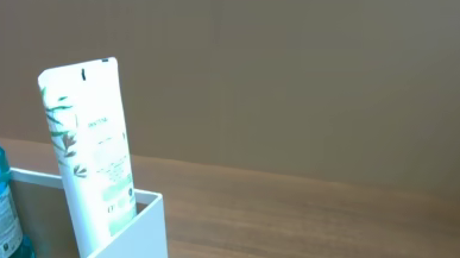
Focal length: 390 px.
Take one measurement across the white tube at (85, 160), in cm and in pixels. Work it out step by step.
Actual size ≈ 5.3 cm
Opposite edges: (60, 165), (129, 152)
Size in pixels = √((129 − 60)² + (165 − 152)²) = 70 px
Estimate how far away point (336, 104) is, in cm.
57.1
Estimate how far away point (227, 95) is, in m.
0.60
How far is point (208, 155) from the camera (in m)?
0.65
